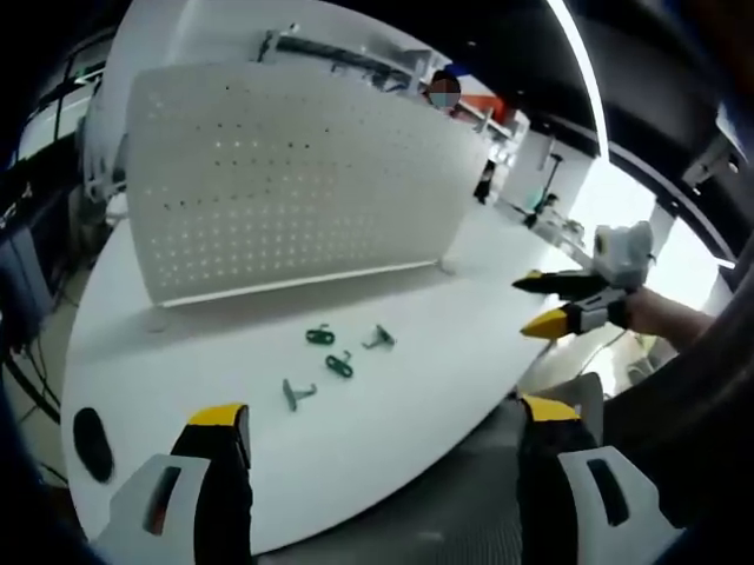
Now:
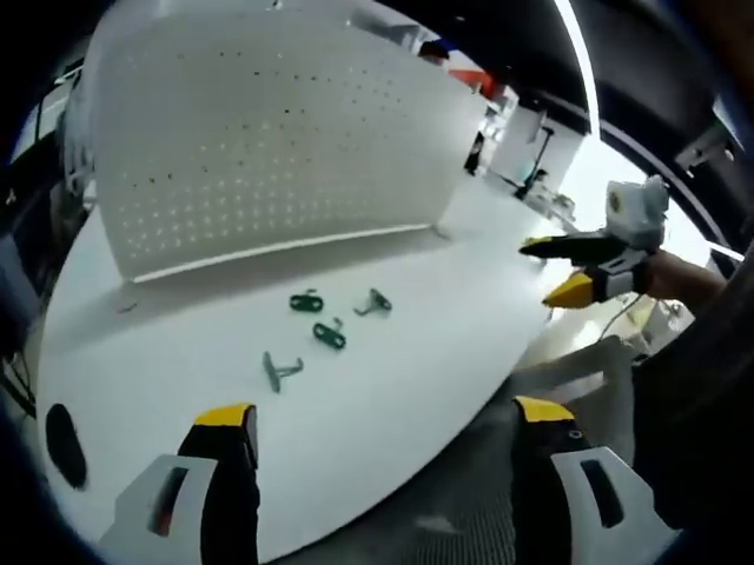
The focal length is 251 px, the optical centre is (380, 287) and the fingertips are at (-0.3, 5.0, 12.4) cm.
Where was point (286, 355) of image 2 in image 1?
[301, 381]
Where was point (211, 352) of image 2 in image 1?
[236, 375]
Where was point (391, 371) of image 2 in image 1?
[392, 398]
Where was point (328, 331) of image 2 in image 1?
[338, 362]
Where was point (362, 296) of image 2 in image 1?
[369, 330]
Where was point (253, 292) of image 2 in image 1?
[274, 324]
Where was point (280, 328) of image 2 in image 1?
[297, 358]
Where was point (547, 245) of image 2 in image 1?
[536, 281]
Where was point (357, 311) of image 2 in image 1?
[364, 345]
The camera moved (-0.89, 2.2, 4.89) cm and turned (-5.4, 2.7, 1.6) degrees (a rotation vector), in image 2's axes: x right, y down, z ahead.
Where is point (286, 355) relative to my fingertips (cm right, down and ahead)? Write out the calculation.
Match in image 1: (301, 381)
Lens distortion: small
Without the rotation = (301, 381) rotated by (5.4, -2.7, -1.6) degrees = (293, 358)
Disparity in x = 293 - 286 = 7 px, too small to triangulate
Estimated depth: about 26.4 cm
Right of the camera: about -10.7 cm
Down from the camera: about 7.7 cm
From the fingertips = (right, down, depth) - fingertips = (-10.7, 7.7, 26.4) - (-0.3, 5.0, 12.4) = (-10.4, 2.7, 14.0) cm
Would the fingertips close on that exact spot? no
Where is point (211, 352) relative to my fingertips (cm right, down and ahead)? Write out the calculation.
Match in image 1: (236, 375)
Lens distortion: too large to triangulate
Estimated depth: about 23.1 cm
Right of the camera: about -19.2 cm
Down from the camera: about 7.3 cm
From the fingertips = (right, down, depth) - fingertips = (-19.2, 7.3, 23.1) - (-0.3, 5.0, 12.4) = (-18.9, 2.3, 10.7) cm
Would the fingertips close on that exact spot? no
